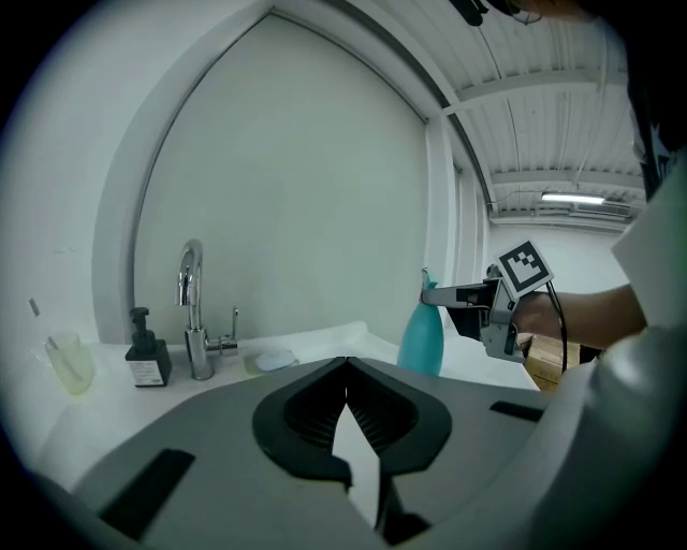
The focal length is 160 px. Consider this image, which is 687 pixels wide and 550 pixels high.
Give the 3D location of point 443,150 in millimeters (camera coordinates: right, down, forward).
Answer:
(832, -1031, 1024)

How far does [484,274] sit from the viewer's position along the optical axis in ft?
7.257

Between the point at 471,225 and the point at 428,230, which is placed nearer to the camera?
the point at 428,230

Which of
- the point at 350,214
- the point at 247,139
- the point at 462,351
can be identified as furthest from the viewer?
the point at 462,351

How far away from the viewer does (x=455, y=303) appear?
0.212 meters

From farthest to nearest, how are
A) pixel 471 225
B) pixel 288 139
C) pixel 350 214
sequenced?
pixel 471 225, pixel 350 214, pixel 288 139

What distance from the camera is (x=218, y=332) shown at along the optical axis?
1.291 ft

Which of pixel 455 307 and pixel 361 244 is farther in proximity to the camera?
pixel 361 244

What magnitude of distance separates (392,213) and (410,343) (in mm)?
766

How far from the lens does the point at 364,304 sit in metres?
0.767

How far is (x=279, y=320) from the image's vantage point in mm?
518

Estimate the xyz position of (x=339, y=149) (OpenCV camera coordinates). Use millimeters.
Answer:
(-18, -543, 602)

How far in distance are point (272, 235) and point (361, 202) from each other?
16.88 inches

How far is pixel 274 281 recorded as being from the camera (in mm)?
498

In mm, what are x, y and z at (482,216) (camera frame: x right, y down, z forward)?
(2258, -950, 2078)

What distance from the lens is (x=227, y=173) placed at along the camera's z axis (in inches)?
14.59

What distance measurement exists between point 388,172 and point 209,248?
0.908m

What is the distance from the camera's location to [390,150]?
31.85 inches

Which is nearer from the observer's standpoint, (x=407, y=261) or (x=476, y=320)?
(x=476, y=320)

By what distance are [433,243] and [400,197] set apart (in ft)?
1.504

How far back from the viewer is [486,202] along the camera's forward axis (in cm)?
251.9

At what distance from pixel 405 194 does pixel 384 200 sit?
0.232 meters

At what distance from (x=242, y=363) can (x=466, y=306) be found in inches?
16.71
